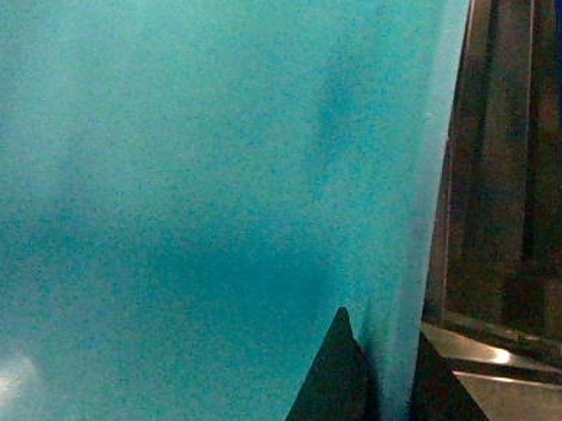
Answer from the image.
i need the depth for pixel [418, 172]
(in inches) Close to 3.1 in.
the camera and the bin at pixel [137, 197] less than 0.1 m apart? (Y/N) N.
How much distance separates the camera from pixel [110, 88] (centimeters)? I'd say 18.6 cm.
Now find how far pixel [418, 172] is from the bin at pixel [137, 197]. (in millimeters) It's about 118 mm.
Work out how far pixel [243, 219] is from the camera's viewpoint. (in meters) That's 0.179 m.
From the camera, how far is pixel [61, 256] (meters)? 0.177 m.
